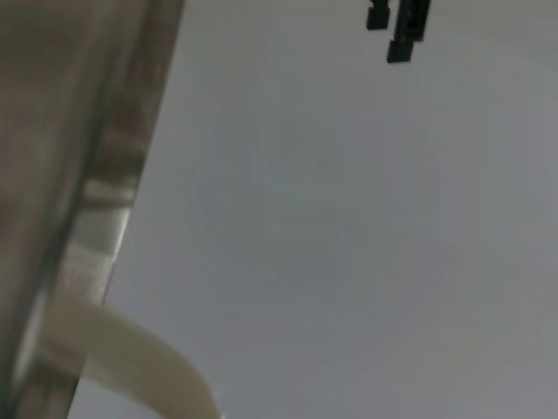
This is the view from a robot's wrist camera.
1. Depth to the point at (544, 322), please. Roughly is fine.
419 mm
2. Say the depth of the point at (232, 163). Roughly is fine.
381 mm
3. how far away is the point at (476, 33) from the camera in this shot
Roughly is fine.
387 mm
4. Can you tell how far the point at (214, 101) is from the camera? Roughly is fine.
374 mm
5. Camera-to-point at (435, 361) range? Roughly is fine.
414 mm
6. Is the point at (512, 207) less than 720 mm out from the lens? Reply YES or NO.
YES
